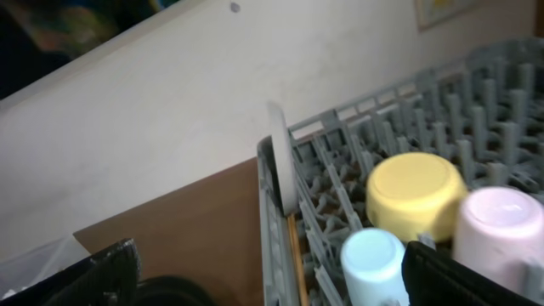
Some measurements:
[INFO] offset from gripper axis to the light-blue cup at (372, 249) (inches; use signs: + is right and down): (4, 4)
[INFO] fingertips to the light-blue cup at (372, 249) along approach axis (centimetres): 12
